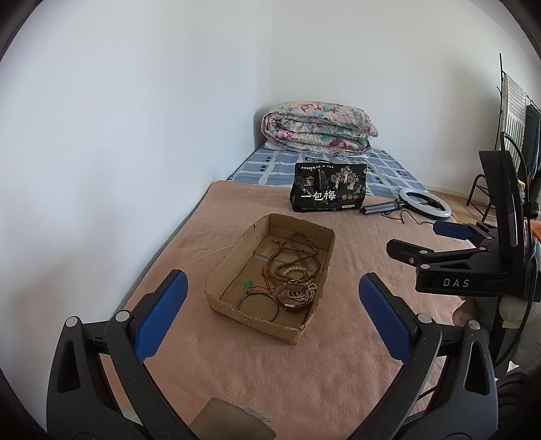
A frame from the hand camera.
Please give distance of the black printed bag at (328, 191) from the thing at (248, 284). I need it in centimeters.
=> 37.2cm
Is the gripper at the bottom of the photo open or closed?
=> It is open.
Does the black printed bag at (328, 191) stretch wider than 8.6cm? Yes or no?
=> yes
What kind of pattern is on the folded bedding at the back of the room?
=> The folded bedding has a colourful floral pattern.
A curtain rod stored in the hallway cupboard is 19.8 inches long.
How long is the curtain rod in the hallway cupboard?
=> 19.8 inches
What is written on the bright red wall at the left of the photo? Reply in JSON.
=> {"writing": null, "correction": "The wall at the left is white, not bright red, and no writing is visible on it."}
